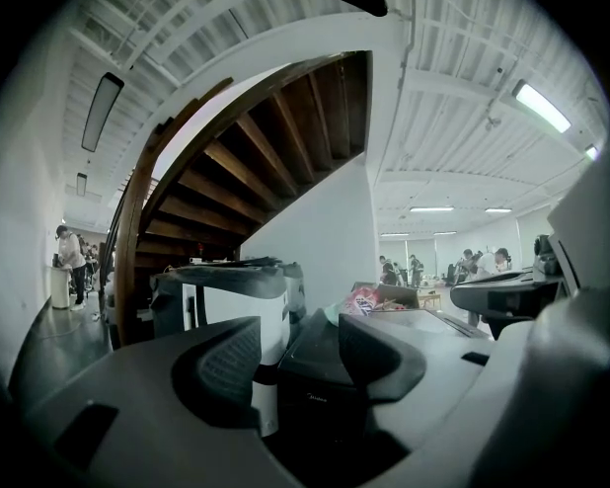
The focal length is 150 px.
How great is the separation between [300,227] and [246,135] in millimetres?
1250

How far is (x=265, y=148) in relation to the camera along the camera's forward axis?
1083mm

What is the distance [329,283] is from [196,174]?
1754 millimetres

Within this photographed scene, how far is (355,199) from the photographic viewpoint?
1840 mm

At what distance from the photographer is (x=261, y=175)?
139.7 cm

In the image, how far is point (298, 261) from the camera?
190.6 centimetres

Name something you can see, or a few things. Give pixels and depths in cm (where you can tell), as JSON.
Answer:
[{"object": "black machine", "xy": [325, 388]}, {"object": "wooden staircase", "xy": [251, 141], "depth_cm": 94.1}]

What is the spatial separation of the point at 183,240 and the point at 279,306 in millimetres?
1545

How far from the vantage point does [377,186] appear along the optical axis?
8.647ft

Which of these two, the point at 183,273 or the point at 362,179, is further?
the point at 362,179

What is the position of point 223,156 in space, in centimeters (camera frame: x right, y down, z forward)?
(-60.6, -65.5, 93.7)

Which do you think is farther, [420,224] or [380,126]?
[420,224]

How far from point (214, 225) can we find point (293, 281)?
40.17 inches

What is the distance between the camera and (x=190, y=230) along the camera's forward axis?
1.380 m

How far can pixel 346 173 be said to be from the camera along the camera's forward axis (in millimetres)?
1884

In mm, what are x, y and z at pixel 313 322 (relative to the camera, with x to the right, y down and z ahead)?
(38, 349, 621)

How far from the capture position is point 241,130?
0.827 metres

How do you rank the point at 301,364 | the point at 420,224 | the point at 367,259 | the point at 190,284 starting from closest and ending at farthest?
the point at 301,364, the point at 190,284, the point at 367,259, the point at 420,224
